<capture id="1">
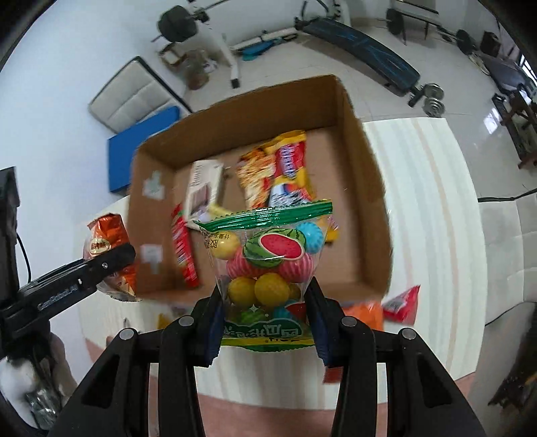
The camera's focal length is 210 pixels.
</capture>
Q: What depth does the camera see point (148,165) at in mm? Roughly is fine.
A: 303 mm.
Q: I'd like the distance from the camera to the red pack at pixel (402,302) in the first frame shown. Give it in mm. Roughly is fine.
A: 200 mm.
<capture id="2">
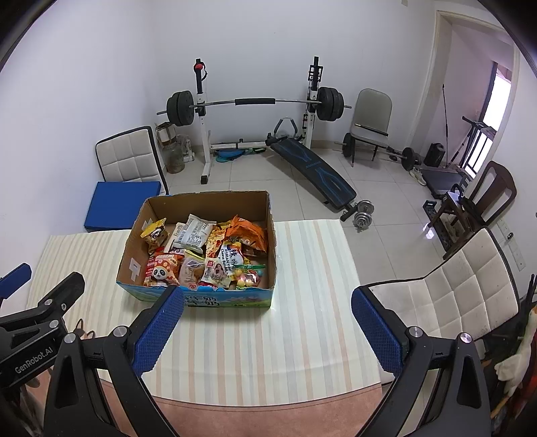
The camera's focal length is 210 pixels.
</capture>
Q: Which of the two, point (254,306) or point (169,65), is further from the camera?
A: Point (169,65).
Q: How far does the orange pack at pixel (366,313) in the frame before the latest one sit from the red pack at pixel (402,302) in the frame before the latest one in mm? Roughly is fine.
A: 50 mm.
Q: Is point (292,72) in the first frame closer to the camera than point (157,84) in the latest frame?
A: Yes.
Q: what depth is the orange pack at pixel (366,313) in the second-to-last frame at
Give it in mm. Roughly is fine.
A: 211 mm.
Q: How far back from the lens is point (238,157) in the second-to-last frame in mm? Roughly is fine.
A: 318 mm.
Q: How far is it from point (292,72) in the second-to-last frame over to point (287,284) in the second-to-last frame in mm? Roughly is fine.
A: 1510 mm.
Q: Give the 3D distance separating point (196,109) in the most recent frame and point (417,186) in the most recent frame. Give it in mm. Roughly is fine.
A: 2300 mm.
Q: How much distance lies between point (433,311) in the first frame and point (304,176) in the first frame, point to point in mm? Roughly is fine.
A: 257 mm.
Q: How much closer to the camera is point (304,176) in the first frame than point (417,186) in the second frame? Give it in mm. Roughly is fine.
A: 1564 mm.
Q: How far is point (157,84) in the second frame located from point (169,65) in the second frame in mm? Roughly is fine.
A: 213 mm.
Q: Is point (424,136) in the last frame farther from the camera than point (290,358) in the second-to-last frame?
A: Yes.
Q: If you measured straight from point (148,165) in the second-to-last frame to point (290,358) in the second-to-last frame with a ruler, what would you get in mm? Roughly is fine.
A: 382 mm.
